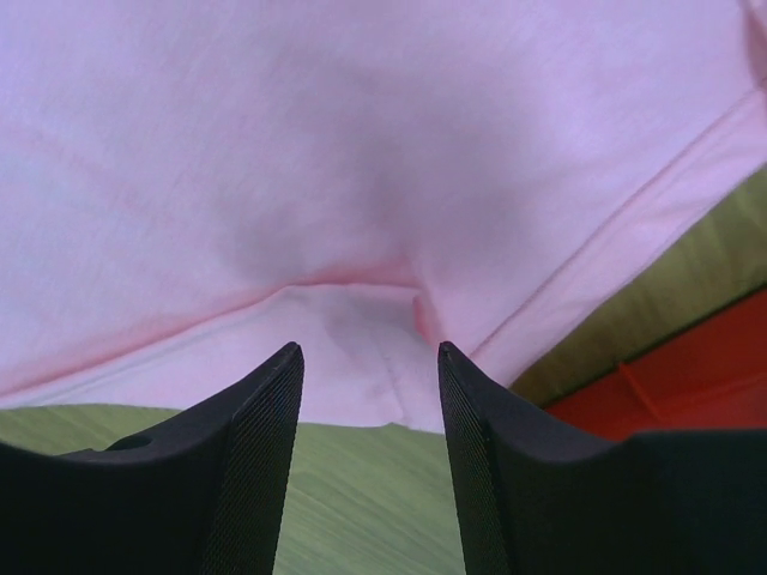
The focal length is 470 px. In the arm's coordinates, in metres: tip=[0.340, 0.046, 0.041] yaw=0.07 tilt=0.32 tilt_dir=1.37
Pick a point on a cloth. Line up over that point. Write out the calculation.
Cloth: pixel (368, 182)
Spot straight below the gripper: (363, 303)
Error right in the picture ~ 0.003 m
Error up in the picture ~ 0.046 m
Picture right, in the arm's axes = (cos(yaw), sin(yaw)) = (cos(0.07), sin(0.07)) = (0.998, 0.070)
Picture up, in the arm's axes = (-sin(yaw), cos(yaw)) = (-0.070, 0.998)
Move = error right * picture right + error up * picture up = 0.003 * (0.998, 0.070) + 0.046 * (-0.070, 0.998) = (0.000, 0.046) m
New position = tip + move = (0.340, 0.046) + (0.000, 0.046) = (0.340, 0.092) m
Distance to move = sqrt(0.000**2 + 0.046**2) = 0.046 m
Lined up before the move (within 0.02 m)? 0.046 >= 0.02, so no
